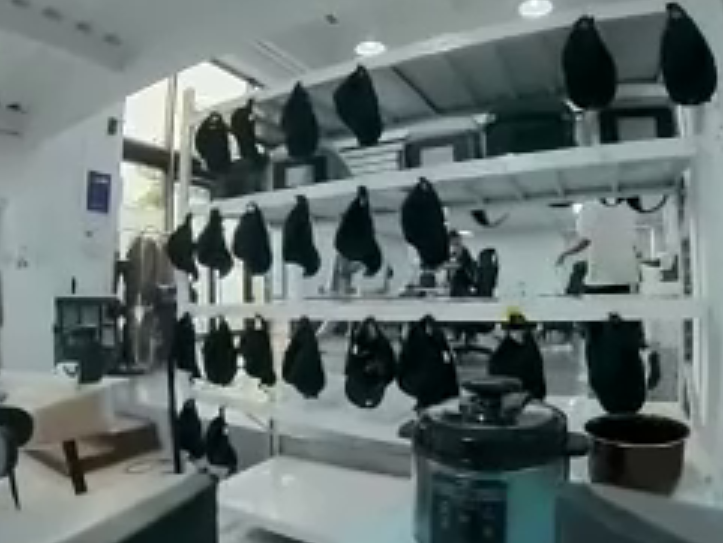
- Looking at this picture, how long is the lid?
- ~8.8 in
